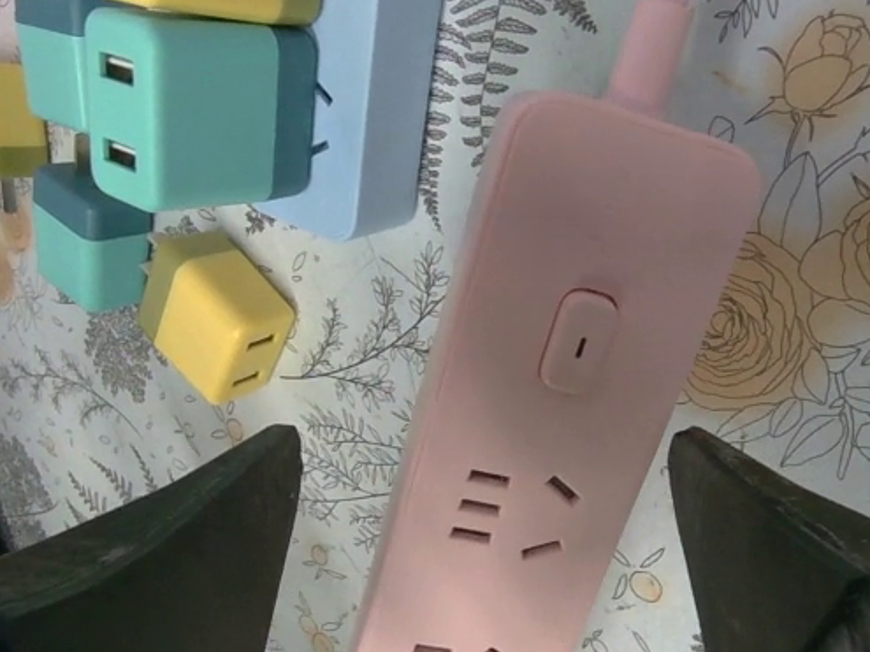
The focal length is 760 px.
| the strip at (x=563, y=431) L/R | right |
